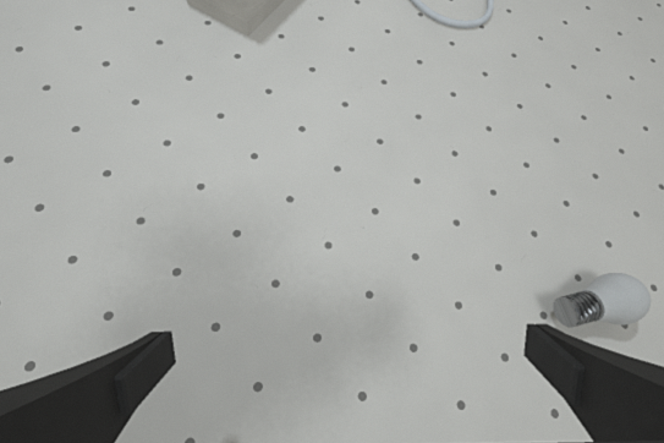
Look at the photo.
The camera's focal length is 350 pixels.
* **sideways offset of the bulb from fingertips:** 135 mm to the right
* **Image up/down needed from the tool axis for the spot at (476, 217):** Up
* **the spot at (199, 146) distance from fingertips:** 165 mm
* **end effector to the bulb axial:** 76 mm
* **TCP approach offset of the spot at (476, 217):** 121 mm
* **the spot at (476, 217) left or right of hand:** Right
